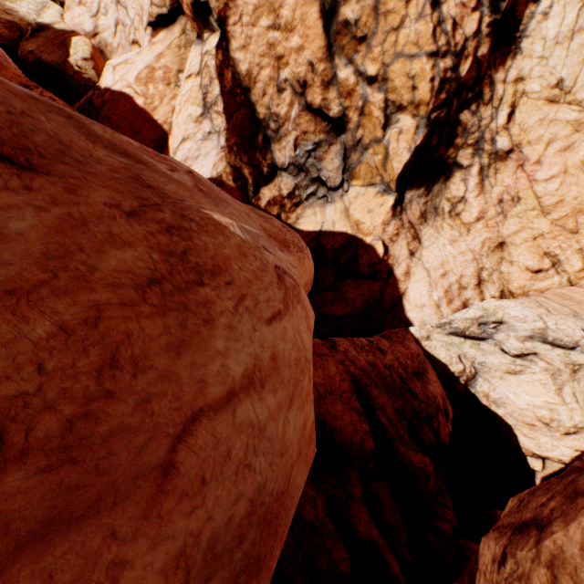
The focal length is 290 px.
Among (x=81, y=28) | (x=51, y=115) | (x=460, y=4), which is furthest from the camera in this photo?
(x=81, y=28)

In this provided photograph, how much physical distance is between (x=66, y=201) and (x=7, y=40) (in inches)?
1834

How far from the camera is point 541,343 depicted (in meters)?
11.5

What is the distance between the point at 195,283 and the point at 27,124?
1.75 m

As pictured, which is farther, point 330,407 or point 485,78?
point 485,78

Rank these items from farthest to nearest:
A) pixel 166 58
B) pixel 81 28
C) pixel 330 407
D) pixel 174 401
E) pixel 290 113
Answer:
pixel 81 28, pixel 166 58, pixel 290 113, pixel 330 407, pixel 174 401

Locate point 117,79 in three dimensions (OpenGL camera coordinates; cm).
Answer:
(-1077, 1308, -1800)

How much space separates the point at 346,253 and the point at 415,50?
29.7ft

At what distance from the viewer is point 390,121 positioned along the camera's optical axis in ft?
45.5

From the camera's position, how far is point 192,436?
71.4 inches

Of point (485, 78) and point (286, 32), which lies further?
point (286, 32)

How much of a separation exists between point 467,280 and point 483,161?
5.79 metres

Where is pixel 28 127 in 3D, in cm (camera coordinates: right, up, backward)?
(-203, 127, -225)

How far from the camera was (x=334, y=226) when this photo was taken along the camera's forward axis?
657 inches

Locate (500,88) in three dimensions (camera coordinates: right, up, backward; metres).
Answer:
(9.48, 9.23, -13.28)

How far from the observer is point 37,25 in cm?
2933

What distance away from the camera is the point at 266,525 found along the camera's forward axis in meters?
2.07

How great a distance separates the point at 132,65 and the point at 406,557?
1079 inches

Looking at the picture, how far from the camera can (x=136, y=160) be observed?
4.05 meters

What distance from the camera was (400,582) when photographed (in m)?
7.91

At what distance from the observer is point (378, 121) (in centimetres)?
1411

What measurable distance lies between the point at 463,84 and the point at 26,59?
132ft

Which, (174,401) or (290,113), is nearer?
(174,401)
